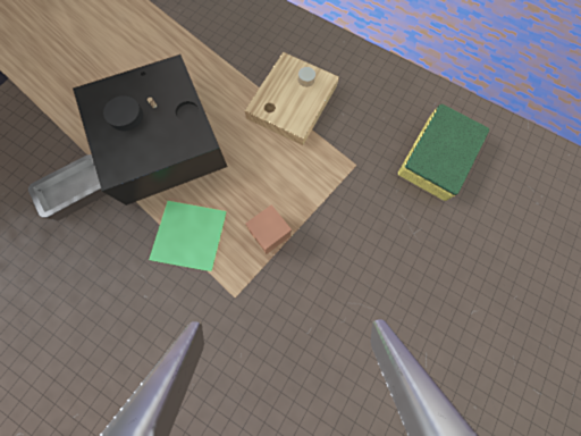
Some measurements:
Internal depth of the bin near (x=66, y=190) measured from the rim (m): 0.012
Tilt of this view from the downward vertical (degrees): 16
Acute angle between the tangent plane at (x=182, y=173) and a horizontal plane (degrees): 90
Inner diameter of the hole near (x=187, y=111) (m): 0.027
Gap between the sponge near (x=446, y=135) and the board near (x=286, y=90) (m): 0.131
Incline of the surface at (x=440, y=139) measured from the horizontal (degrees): 0
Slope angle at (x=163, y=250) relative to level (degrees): 0
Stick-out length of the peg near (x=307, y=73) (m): 0.012
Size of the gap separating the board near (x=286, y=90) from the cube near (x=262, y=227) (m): 0.105
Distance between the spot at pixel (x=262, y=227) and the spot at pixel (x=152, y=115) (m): 0.188
